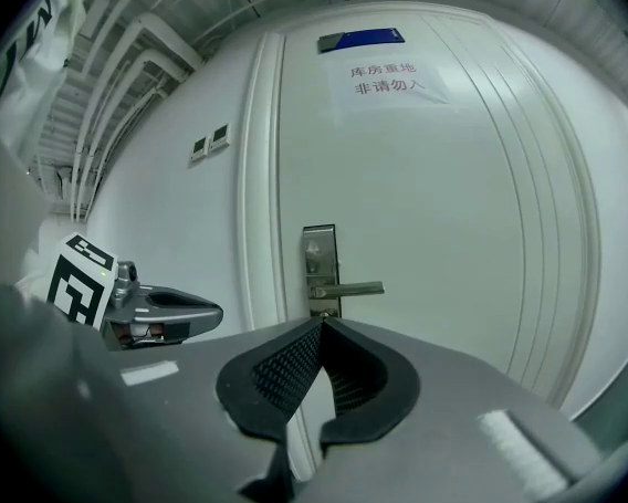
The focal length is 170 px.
(1) From this vantage point, how far off is the surface at [177, 233]?
Solution: 51.1cm.
(2) Where in the image do you see the lock plate, and how far from the camera (in centimeters)?
Solution: [318, 264], 33.6cm
(3) Roughly how far is the surface at [354, 282] from the surface at [316, 297] in the actual scene?
Solution: 8.3cm.
